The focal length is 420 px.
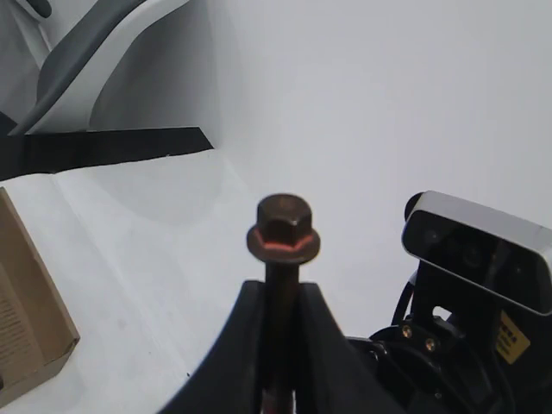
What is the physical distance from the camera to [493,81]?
425mm

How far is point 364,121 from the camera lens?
505 millimetres

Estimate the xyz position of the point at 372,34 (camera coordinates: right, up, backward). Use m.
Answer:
(0.108, 0.175, -0.486)

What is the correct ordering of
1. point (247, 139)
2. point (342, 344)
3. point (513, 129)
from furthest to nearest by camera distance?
point (247, 139), point (513, 129), point (342, 344)

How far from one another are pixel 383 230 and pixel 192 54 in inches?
14.87

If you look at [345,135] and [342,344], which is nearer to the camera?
[342,344]

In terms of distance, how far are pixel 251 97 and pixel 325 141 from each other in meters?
0.129

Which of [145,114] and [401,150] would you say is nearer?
[401,150]

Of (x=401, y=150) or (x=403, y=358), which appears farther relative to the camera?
(x=401, y=150)

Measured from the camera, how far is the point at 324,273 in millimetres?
555

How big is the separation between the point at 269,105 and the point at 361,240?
0.709 ft

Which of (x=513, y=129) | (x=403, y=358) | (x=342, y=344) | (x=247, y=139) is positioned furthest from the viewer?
(x=247, y=139)

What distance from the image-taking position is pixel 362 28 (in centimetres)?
49.1

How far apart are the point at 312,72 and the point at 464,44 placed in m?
0.175

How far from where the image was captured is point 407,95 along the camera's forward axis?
1.551 ft

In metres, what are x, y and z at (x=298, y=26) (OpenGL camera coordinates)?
(0.028, 0.204, -0.536)

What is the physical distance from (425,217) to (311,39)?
37.9 cm

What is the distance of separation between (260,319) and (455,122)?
412 millimetres

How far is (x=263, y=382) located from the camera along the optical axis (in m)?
0.106

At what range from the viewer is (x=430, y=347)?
19.4 cm

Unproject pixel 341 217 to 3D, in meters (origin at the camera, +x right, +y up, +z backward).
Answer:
(0.081, -0.036, -0.535)

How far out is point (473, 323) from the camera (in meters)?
0.204

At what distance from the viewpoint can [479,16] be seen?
42.3cm
